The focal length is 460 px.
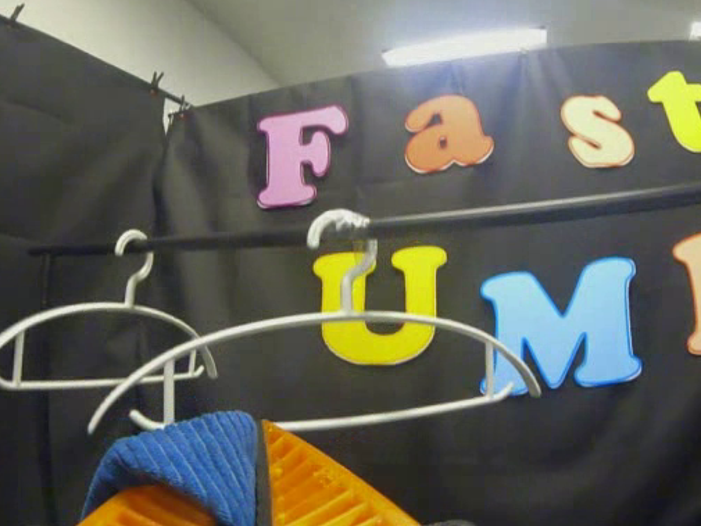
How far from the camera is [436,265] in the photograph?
104.0cm

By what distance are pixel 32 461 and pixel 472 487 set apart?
1.03 m

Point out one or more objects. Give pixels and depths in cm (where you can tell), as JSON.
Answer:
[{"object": "garment rail", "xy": [462, 218], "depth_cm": 33.1}, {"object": "white hangers", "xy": [310, 350]}]

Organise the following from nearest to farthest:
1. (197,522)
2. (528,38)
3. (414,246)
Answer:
1. (197,522)
2. (414,246)
3. (528,38)

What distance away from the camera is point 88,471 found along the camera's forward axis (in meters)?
0.92

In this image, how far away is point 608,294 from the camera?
0.86 m

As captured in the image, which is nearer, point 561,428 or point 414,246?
point 561,428

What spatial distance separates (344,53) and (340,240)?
279.6 centimetres

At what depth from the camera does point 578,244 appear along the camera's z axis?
0.92 meters

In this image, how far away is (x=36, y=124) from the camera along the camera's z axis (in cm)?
89.5

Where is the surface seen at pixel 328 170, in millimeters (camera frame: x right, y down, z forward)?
(-54, -280, 1175)

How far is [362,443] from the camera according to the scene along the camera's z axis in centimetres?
96.7

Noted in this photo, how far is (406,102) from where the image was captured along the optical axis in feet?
3.77

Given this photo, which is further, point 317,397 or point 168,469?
point 317,397

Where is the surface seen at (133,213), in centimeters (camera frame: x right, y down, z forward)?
(-62.0, -15.8, 117.4)

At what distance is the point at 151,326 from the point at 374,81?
3.346 feet

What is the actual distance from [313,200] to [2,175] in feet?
2.63

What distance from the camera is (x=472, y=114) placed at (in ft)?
3.56
